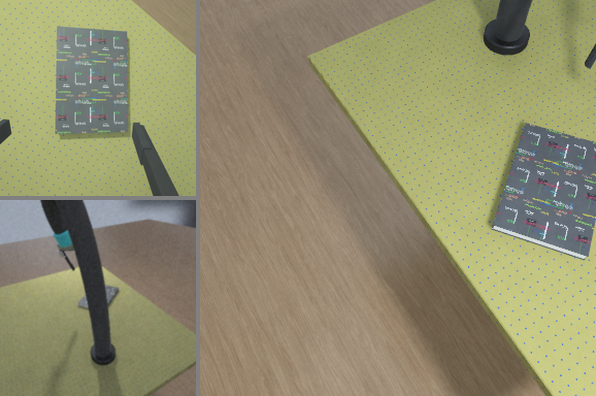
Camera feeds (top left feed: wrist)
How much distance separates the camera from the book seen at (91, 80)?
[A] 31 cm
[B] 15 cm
A
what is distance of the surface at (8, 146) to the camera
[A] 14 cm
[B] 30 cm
B
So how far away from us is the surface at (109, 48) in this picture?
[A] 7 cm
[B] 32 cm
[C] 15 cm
B
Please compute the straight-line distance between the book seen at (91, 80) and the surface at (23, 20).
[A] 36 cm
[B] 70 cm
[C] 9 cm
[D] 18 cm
D
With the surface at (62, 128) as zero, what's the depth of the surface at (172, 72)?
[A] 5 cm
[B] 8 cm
A
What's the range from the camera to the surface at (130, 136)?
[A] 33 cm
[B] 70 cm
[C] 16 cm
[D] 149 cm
A
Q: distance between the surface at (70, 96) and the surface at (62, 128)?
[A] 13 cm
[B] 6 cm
B
